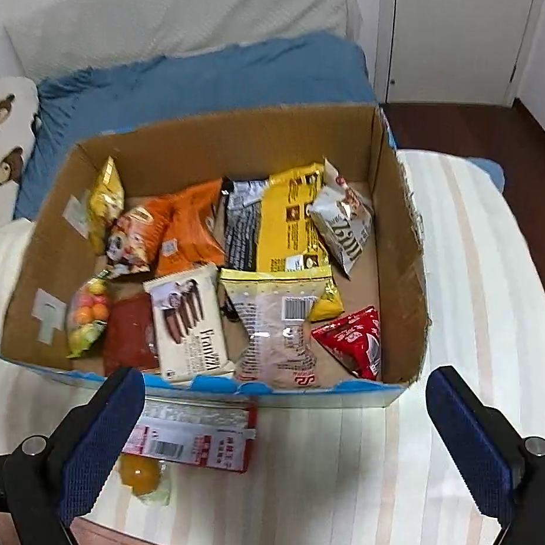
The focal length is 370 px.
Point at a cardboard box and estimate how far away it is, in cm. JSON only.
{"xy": [395, 243], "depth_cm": 27.0}
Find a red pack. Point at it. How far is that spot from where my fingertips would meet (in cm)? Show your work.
Where the fingertips would meet: at (289, 365), depth: about 12.9 cm
Red pack: at (354, 342), depth: about 26.5 cm
Ahead = object depth - fingertip depth = 26.5 - 12.9 = 13.6 cm
Right of the fingertips: about 5.0 cm
Down from the fingertips: about 2.1 cm
Distance = sqrt(ahead^2 + right^2 + down^2) = sqrt(13.6^2 + 5.0^2 + 2.1^2) = 14.6 cm
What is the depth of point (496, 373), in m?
0.260
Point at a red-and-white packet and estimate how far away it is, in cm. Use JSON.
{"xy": [198, 435], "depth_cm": 27.4}
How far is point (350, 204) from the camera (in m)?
0.303
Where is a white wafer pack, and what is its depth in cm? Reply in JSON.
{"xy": [189, 323], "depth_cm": 30.1}
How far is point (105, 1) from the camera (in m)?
1.065
